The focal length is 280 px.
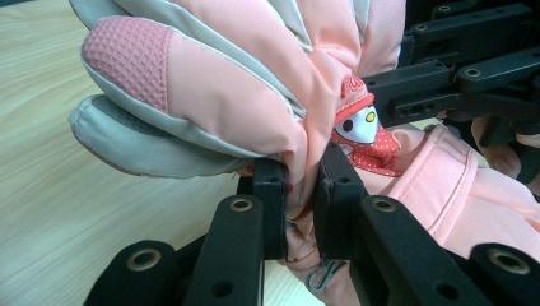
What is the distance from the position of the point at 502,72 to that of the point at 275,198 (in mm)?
94

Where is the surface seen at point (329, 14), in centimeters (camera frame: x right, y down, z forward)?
(1.8, -4.1, 8.2)

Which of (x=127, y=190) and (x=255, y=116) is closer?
(x=255, y=116)

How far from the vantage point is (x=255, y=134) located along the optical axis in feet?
0.24

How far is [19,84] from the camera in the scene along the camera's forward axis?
0.26 m

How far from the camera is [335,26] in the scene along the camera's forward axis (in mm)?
84

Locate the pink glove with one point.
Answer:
[255, 96]

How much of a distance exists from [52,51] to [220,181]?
22.6 cm

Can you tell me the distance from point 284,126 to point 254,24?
0.089ft

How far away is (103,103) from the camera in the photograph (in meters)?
0.07

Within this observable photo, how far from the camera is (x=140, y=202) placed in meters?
0.24

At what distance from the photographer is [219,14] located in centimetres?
6.7

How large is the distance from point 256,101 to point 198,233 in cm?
20.0

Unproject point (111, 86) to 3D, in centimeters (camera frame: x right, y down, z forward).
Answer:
(-3.7, -1.5, 6.3)

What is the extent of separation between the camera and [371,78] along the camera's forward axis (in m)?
0.10

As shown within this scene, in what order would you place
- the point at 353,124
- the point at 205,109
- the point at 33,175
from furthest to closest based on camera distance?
the point at 33,175 > the point at 353,124 > the point at 205,109

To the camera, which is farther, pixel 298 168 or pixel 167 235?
pixel 167 235

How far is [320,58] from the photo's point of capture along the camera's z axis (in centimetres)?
8.2
